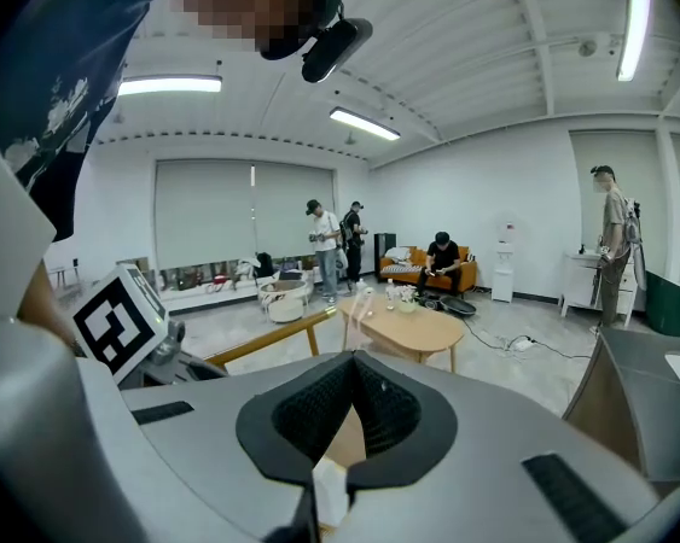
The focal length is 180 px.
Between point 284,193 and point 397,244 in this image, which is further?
point 397,244

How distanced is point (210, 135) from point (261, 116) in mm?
1023

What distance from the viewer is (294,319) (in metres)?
2.222

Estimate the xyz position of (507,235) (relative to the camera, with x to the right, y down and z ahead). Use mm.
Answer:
(2296, -473, 1901)

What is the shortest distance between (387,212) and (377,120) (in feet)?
6.606

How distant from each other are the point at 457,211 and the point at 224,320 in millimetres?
4019

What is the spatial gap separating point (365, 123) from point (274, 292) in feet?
8.260

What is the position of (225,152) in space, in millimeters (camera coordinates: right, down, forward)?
(-1943, -1942, 2448)

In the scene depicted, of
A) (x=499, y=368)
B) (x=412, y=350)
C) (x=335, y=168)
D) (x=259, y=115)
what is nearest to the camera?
(x=412, y=350)

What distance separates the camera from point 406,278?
3102mm

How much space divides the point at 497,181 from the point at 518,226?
750 millimetres

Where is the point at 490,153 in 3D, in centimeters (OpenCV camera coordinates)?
(227.6, -179.3, 193.3)

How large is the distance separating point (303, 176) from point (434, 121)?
2.585 meters

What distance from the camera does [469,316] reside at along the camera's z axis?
1844mm

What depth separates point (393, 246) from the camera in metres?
3.861

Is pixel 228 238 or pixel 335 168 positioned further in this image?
pixel 335 168

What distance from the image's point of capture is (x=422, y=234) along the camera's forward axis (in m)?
3.308

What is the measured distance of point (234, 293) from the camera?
2951 millimetres

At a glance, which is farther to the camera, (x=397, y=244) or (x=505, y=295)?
(x=397, y=244)

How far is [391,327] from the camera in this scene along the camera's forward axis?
1.055 meters

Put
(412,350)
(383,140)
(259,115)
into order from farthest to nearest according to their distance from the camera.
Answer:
1. (383,140)
2. (259,115)
3. (412,350)

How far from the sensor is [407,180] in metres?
3.309

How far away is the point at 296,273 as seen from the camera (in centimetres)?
314.2
